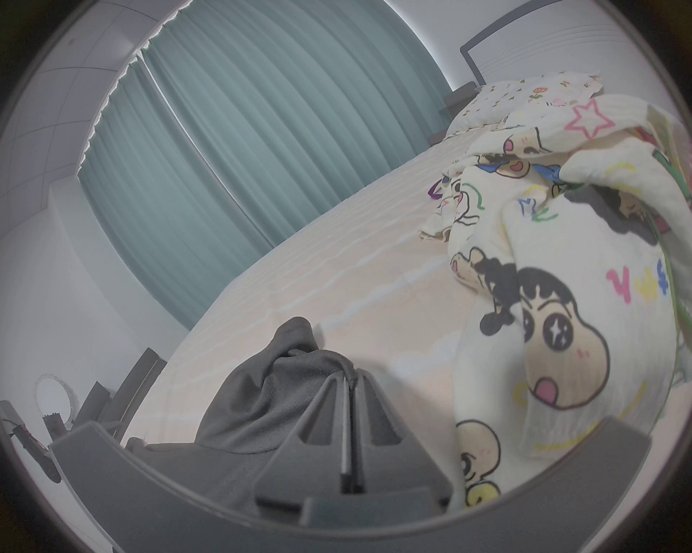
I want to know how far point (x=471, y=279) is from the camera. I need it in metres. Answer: Maybe 0.087m.
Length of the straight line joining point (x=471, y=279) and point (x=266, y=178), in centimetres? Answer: About 136.7cm.
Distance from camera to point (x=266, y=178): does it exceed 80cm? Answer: Yes
